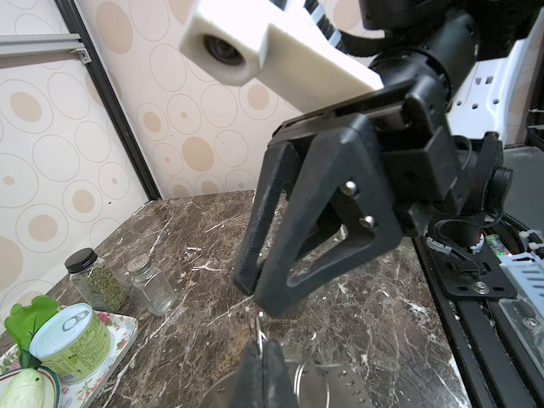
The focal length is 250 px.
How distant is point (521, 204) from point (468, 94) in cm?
24.6

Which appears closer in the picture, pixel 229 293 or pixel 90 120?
pixel 229 293

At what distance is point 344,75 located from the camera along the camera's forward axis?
0.370 feet

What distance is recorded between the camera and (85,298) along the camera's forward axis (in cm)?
39.4

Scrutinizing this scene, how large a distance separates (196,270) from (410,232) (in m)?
0.41

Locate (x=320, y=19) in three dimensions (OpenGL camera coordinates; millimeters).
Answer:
(23, 84, -127)

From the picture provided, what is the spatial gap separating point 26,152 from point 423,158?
29.02 inches

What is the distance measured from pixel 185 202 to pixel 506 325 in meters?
0.68

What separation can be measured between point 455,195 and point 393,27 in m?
0.09

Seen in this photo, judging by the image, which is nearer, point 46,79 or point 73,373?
point 73,373

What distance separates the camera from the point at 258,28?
9.7 cm

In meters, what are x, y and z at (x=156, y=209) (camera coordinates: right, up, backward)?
(-0.342, -0.016, -0.725)

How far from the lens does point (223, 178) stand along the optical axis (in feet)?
2.57

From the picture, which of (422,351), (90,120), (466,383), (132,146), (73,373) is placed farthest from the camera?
(132,146)

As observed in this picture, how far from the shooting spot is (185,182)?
82.3 centimetres

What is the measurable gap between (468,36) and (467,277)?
27.7 cm

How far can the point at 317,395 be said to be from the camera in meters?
0.26

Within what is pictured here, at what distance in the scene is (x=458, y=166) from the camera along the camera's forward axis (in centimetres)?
12.2

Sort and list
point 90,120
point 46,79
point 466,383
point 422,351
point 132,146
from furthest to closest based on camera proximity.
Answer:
point 132,146 > point 90,120 > point 46,79 > point 422,351 > point 466,383

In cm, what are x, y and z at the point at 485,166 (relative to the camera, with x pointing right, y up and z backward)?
(23.1, 3.8, -28.7)

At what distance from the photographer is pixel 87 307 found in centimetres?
34.2

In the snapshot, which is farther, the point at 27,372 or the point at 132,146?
the point at 132,146

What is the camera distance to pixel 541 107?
533mm
